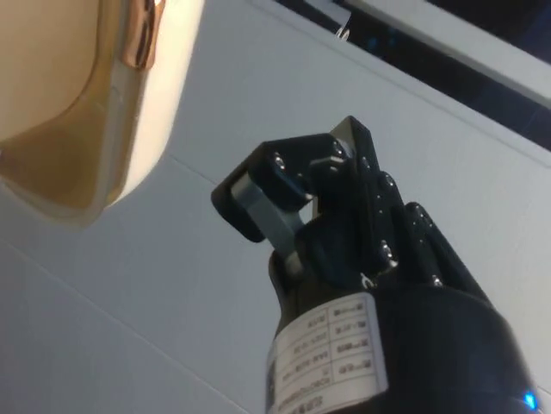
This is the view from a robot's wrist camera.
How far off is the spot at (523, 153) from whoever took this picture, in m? 0.802
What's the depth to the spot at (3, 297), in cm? 106.8
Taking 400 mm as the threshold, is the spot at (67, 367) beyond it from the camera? Yes
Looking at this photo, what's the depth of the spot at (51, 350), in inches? 42.6
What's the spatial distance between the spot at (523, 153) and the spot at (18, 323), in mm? 994
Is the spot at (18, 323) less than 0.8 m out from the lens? No
